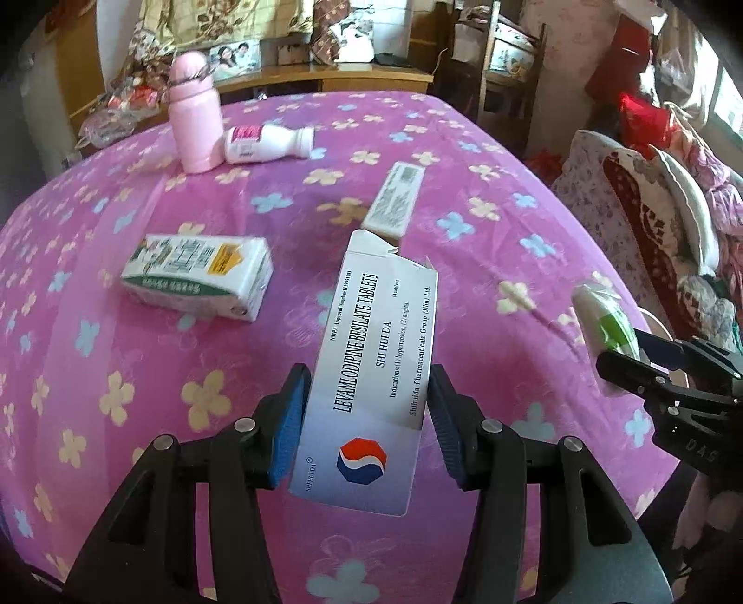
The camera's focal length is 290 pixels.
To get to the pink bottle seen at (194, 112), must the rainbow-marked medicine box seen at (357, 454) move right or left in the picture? left
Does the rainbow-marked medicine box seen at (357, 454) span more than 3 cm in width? yes
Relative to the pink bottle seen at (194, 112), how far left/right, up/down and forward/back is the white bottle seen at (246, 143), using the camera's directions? right 6.0 cm, down 3.7 cm, forward 4.4 cm
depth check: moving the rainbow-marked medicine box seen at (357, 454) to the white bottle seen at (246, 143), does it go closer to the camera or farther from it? farther
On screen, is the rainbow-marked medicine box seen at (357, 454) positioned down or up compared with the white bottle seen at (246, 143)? down
